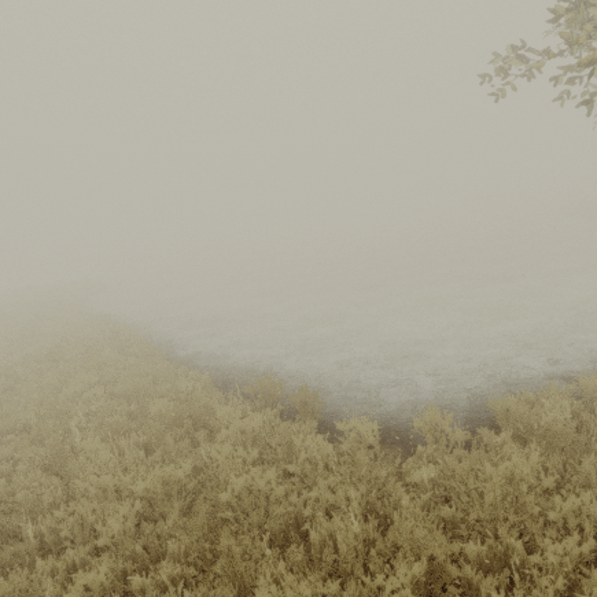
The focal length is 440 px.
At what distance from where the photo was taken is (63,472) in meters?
5.55

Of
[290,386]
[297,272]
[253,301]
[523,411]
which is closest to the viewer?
[523,411]

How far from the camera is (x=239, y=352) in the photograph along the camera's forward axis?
38.7 feet

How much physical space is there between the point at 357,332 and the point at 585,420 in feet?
24.5

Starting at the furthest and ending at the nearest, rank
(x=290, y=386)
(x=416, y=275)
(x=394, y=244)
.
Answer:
(x=394, y=244) > (x=416, y=275) > (x=290, y=386)

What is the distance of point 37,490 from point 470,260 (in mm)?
25116

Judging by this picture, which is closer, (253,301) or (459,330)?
(459,330)

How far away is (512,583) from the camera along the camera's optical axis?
3476 mm

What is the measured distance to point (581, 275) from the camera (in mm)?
16859

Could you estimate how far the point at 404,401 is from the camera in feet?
24.0

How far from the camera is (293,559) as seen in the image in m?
4.00

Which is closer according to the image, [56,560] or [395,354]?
[56,560]

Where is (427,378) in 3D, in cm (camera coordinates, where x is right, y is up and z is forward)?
(245, -153, 826)

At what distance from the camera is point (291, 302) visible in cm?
1898

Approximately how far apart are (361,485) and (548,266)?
1910 cm

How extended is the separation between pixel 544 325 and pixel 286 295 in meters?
12.4

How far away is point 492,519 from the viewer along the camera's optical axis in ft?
12.8

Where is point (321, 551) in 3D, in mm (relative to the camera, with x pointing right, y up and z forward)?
(220, -2357, 3964)

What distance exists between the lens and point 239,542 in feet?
12.5

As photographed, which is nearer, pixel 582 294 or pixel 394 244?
pixel 582 294

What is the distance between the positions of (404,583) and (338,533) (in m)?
0.78
